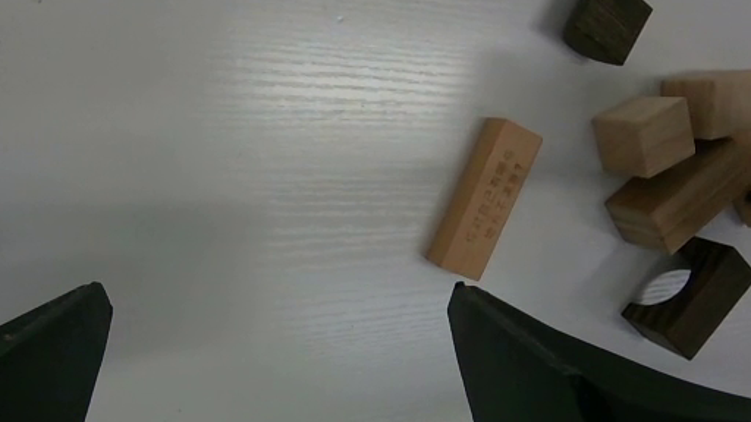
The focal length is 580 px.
Q: Which way would a fan aimed from the larger tan block at <722, 97> at the dark brown cube at <607, 21> push the air, left or right as seen by the camera?
A: Left.
Q: If a tool must reach the dark brown cube at <607, 21> from the side not facing the larger tan block at <722, 97>, is that left or right, from the camera's view?
A: Left.
